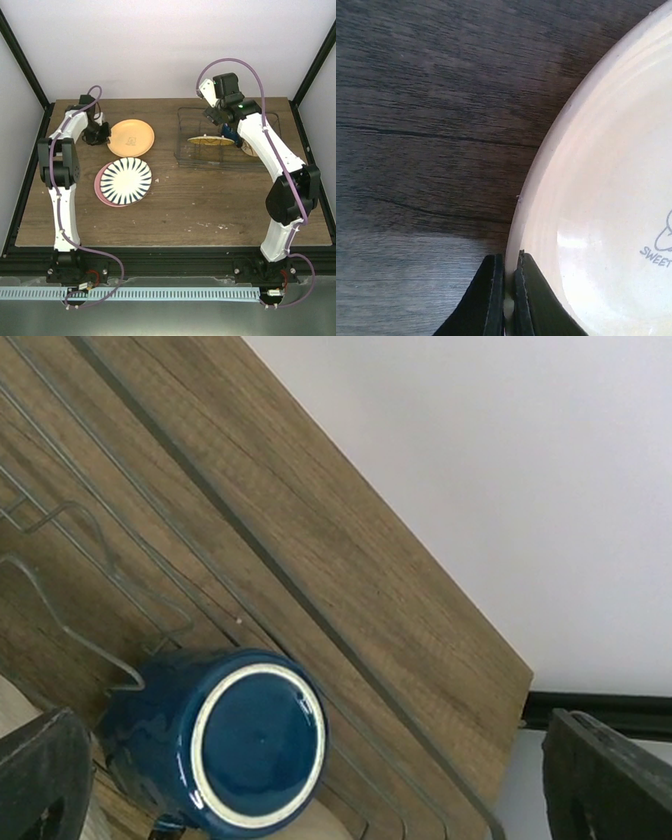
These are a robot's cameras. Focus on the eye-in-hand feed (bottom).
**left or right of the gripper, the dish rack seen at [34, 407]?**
left

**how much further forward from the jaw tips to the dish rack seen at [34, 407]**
around 9.8 in

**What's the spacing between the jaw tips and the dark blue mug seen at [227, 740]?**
around 6.4 in

